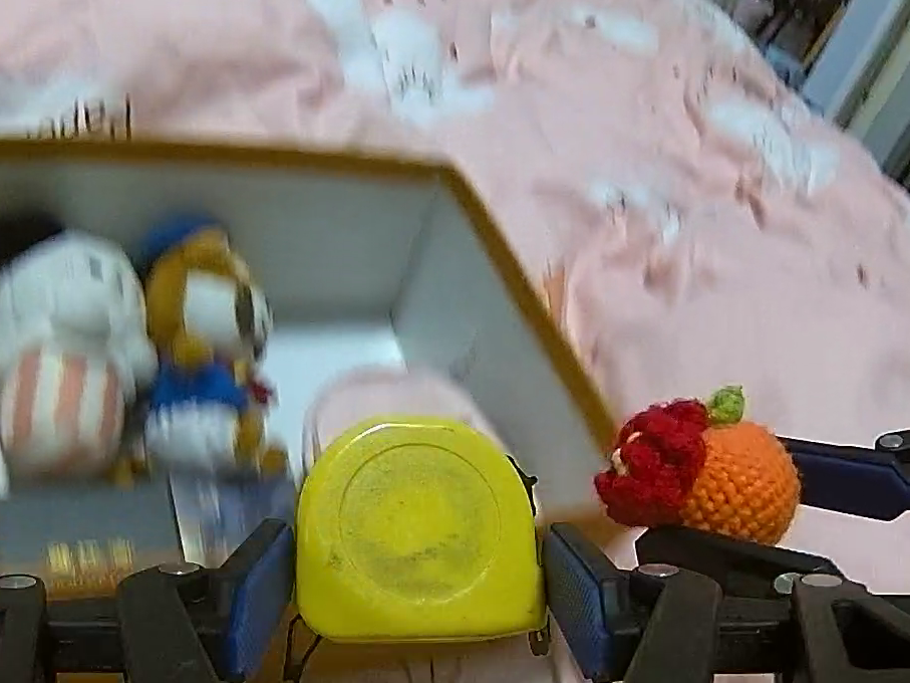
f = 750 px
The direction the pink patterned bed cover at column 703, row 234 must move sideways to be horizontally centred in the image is left.
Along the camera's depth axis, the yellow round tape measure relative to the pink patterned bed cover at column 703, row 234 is closer.
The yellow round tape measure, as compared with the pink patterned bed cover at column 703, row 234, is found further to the left in the image.
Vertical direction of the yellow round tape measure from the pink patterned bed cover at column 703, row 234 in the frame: down
